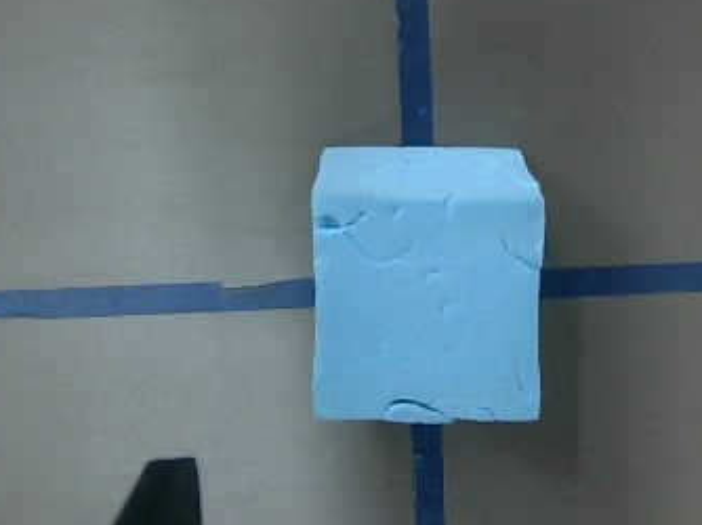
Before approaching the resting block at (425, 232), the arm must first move 1.1 centimeters to the left and 2.1 centimeters up.
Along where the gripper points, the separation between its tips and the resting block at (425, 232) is 8.9 centimeters.
